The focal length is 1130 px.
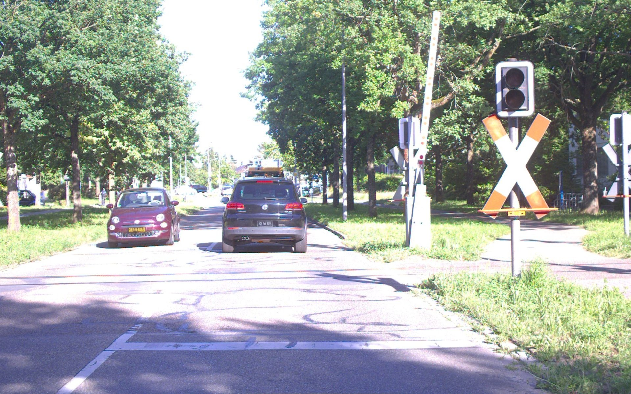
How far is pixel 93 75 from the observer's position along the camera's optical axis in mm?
32672

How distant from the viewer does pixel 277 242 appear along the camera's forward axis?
78.4 ft

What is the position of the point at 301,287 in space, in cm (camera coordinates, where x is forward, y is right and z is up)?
(1593, -17, -133)

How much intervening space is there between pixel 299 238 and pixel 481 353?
45.0 ft

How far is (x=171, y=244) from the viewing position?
28.5 meters

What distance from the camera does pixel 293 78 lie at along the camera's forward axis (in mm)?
44783

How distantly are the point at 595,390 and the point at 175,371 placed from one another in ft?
10.8

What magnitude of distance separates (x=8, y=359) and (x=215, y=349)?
181 centimetres

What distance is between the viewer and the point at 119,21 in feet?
120

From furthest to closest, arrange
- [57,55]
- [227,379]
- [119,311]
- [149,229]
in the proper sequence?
[57,55], [149,229], [119,311], [227,379]

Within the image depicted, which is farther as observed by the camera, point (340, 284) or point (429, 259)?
point (429, 259)

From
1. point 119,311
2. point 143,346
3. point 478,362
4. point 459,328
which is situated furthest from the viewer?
point 119,311

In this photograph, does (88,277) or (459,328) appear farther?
(88,277)

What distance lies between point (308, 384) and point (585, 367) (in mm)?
2100

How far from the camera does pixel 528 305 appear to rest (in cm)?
1192

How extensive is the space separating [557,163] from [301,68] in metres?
23.5

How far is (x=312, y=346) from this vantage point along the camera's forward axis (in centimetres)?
1032

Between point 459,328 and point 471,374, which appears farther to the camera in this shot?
point 459,328

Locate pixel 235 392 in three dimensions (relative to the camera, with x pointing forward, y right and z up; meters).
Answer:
(7.95, -0.55, -1.40)

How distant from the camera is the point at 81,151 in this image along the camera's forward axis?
5160cm

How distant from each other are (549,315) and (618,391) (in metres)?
3.84

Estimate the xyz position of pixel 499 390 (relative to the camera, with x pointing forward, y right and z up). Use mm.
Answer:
(8122, 1340, -1413)

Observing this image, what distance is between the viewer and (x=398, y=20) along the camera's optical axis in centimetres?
3132
